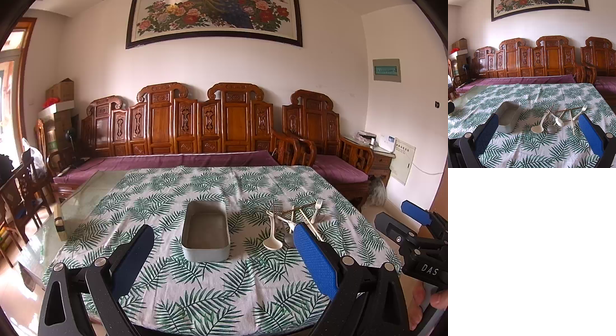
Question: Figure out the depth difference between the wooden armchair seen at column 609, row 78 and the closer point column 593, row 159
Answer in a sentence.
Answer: The additional distance from the camera to the wooden armchair seen at column 609, row 78, beyond point column 593, row 159, is 0.913 m.

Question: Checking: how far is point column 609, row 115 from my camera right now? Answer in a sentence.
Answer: The range from the camera to point column 609, row 115 is 0.404 m.

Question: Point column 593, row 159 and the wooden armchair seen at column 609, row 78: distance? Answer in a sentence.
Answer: The distance separating point column 593, row 159 and the wooden armchair seen at column 609, row 78 is roughly 1.357 m.

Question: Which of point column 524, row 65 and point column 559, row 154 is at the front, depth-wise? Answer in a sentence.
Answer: Checking point column 524, row 65 against point column 559, row 154, the one with less depth is point column 559, row 154.

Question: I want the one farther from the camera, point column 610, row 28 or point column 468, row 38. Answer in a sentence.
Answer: Comparing point column 468, row 38 and point column 610, row 28, the more distant object is point column 468, row 38.

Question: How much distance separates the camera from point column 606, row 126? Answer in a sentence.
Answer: From the lens, point column 606, row 126 is about 0.347 m away.

